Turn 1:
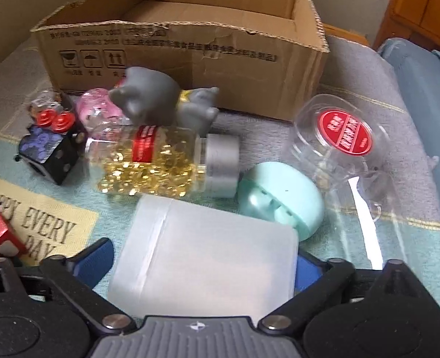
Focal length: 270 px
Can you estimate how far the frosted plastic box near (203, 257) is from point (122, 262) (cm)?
approx. 3.4 centimetres

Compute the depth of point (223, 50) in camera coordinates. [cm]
approx. 17.9 centimetres

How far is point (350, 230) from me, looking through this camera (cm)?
approx. 17.9 centimetres

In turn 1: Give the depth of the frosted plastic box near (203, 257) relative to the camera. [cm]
approx. 10.8 centimetres

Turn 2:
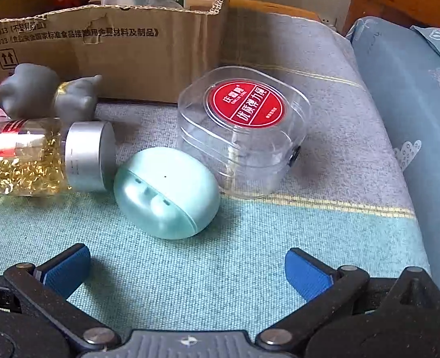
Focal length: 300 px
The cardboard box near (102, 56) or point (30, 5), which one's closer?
the cardboard box near (102, 56)

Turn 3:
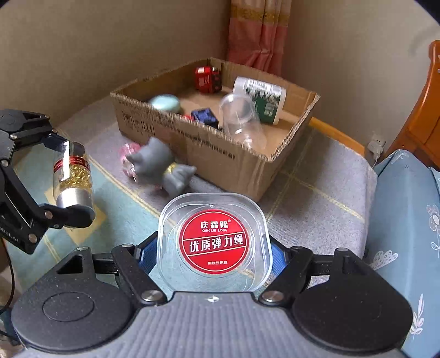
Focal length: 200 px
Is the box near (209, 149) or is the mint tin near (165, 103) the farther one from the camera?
the mint tin

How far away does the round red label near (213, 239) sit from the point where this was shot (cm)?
approx. 11.4 centimetres

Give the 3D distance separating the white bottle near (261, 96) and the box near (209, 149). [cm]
approx. 14.8 centimetres

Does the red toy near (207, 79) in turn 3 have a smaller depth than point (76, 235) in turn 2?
no

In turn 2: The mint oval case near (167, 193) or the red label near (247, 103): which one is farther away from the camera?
the red label

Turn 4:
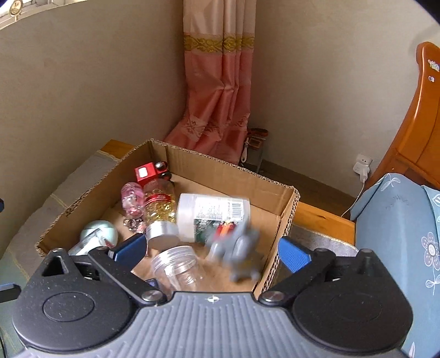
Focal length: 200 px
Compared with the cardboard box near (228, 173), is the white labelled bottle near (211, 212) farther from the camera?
no

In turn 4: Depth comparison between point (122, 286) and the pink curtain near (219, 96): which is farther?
the pink curtain near (219, 96)

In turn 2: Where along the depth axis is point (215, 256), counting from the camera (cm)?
approx. 15.4 centimetres

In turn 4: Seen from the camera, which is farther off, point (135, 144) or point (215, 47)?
point (135, 144)

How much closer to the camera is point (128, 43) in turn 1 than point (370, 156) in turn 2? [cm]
3.2 centimetres

